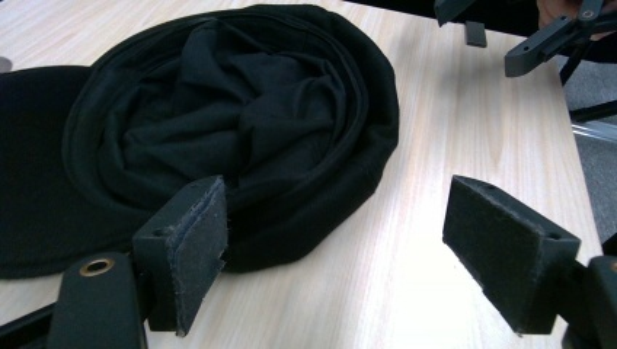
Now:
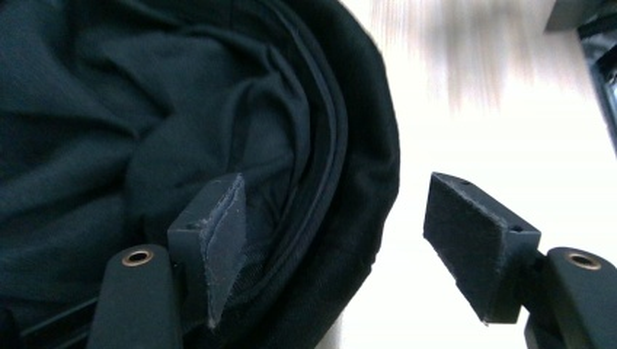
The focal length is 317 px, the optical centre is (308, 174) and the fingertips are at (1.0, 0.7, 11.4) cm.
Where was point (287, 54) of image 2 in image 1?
[336, 66]
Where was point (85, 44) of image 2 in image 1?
[218, 57]
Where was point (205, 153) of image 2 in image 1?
[283, 113]
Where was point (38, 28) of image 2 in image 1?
[206, 42]
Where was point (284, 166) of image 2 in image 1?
[327, 125]
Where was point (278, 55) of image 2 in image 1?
[330, 66]
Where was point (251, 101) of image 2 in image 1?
[311, 89]
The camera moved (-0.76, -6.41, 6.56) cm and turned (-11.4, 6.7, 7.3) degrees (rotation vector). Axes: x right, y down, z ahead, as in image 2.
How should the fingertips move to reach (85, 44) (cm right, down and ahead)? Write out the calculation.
Match in image 1: (218, 57)
Lens distortion: small
Corrected for the turn = (218, 57) rotated by (11.4, -6.7, -7.3) degrees = (144, -12)
Parallax in x = 144 - 85 = 59 px
Pixels from centre = 144 - 308 = -164 px
Depth = (focal length × move right - pixels from centre × move ahead) / parallax = (317 × (-0.76) - (-164) × 6.56) / 59 = (-240.92 - (-1075.84)) / 59 = 834.92 / 59 = 14.2 cm
Right of the camera = (x - centre x) × depth / focal length = (85 - 308) × 14.2 / 317 = -10.0 cm
Down from the camera = (y - centre y) × depth / focal length = (44 - 174) × 14.2 / 317 = -5.8 cm
Offset = (right, down, depth) - fingertips = (-10.0, -5.8, 14.2) - (1.0, 0.7, 11.4) = (-11.0, -6.5, 2.8) cm
Between the fingers? no
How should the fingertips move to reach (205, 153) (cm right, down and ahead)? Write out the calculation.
Match in image 1: (283, 113)
Lens distortion: small
Corrected for the turn = (283, 113) rotated by (11.4, -6.7, -7.3) degrees = (230, 49)
Parallax in y = 49 - 153 = -104 px
Pixels from centre = 49 - 174 = -125 px
Depth = (focal length × move down - pixels from centre × move ahead) / parallax = (317 × (-6.41) - (-125) × 6.56) / (-104) = (-2031.97 - (-820)) / (-104) = -1211.97 / (-104) = 11.7 cm
Right of the camera = (x - centre x) × depth / focal length = (205 - 308) × 11.7 / 317 = -3.8 cm
Down from the camera = (y - centre y) × depth / focal length = (153 - 174) × 11.7 / 317 = -0.8 cm
Offset = (right, down, depth) - fingertips = (-3.8, -0.8, 11.7) - (1.0, 0.7, 11.4) = (-4.8, -1.5, 0.3) cm
Between the fingers? maybe
